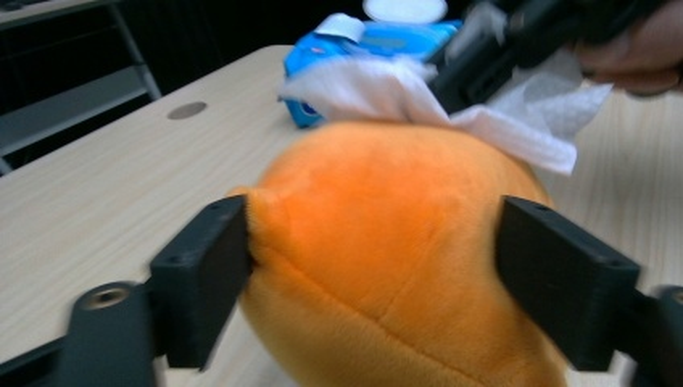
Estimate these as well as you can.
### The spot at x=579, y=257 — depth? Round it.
0.07 meters

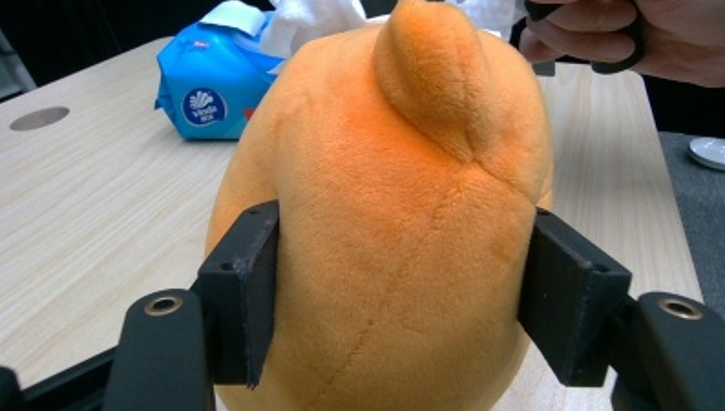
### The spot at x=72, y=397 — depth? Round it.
0.06 meters

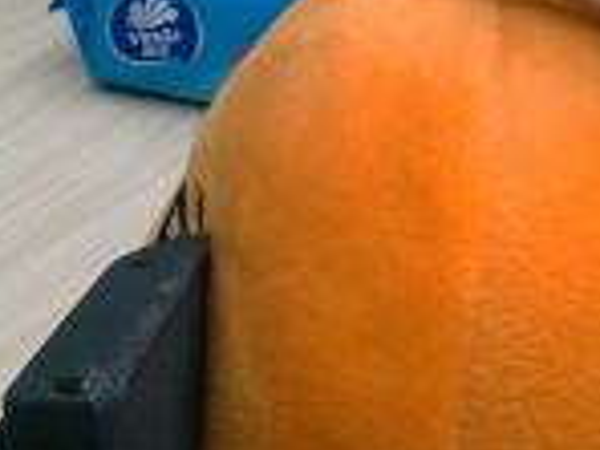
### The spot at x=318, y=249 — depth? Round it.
0.08 meters

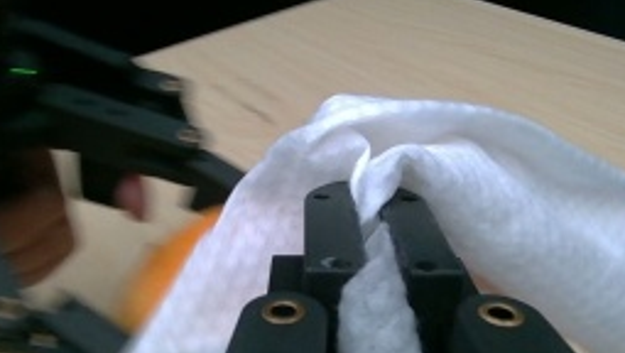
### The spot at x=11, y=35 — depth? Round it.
0.16 meters

